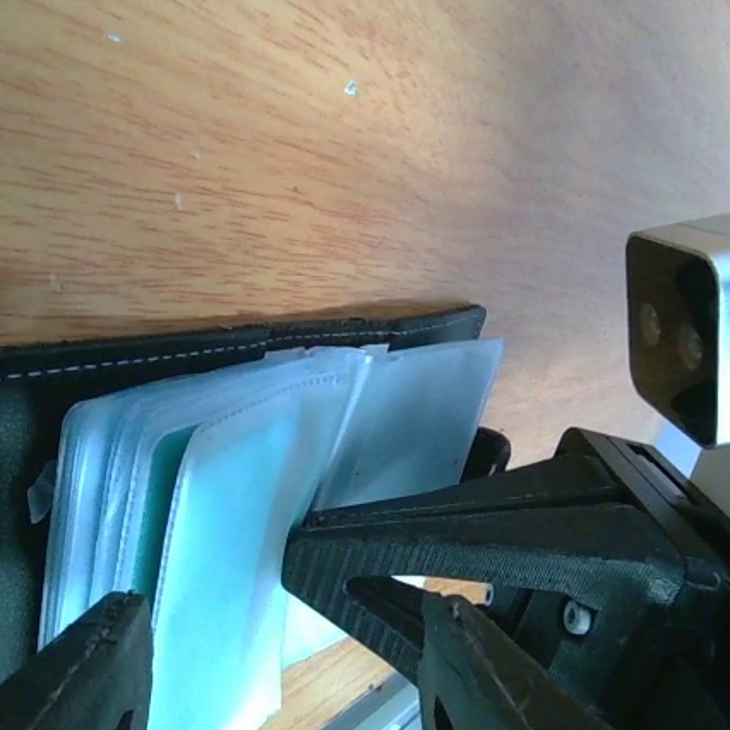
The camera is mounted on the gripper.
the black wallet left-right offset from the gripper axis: 4 cm to the left.
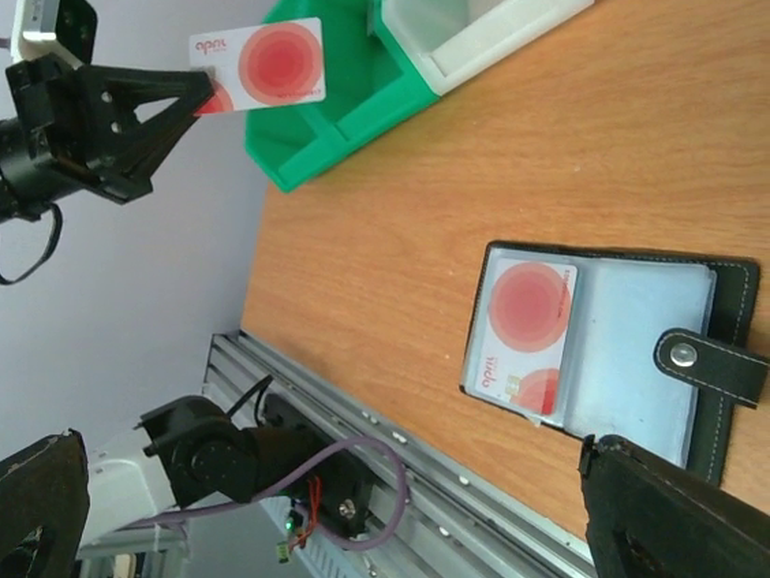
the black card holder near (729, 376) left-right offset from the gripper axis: 16 cm to the right.
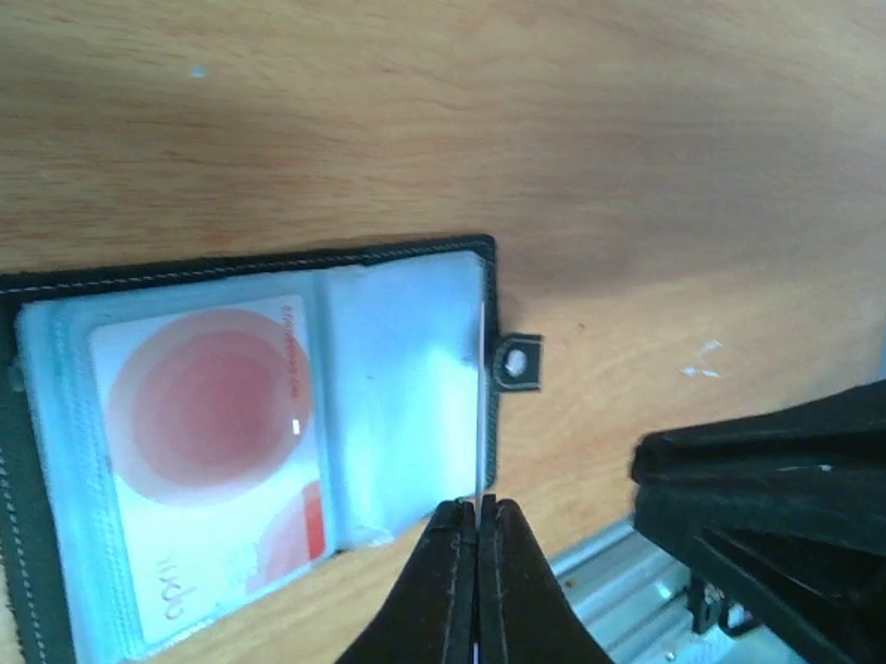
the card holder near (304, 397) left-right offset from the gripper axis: 5 cm to the left.
